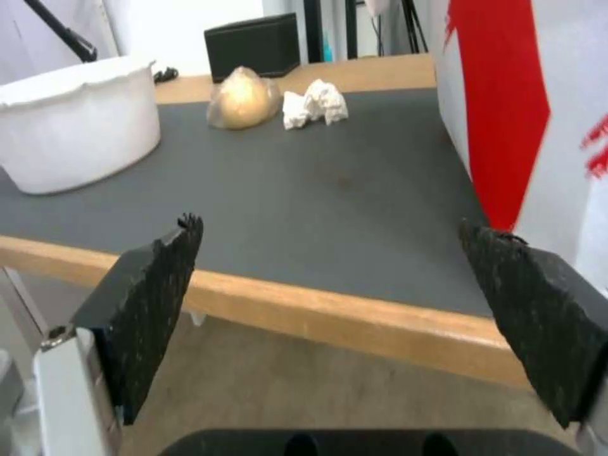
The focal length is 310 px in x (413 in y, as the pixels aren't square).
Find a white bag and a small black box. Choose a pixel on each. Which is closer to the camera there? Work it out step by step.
White bag: at (522, 64), depth ≈ 15.1 cm
Small black box: at (263, 45), depth ≈ 70.6 cm
Depths: 15.1 < 70.6
Closer: white bag
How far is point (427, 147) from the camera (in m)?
0.353
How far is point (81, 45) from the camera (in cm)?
82.0
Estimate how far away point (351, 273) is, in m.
0.228
